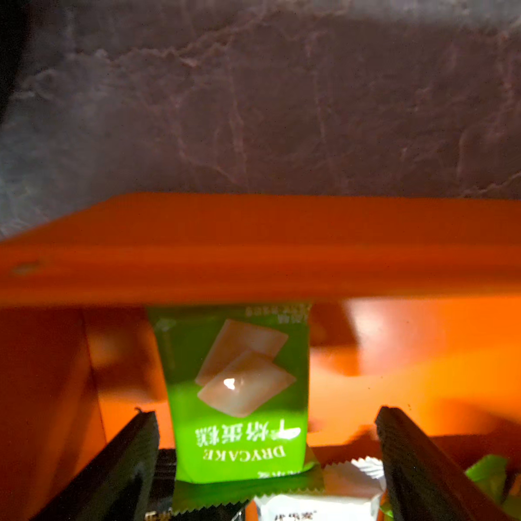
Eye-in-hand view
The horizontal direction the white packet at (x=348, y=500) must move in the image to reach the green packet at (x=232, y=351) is left.
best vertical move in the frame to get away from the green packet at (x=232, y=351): down
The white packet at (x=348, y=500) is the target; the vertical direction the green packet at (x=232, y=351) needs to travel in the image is down.
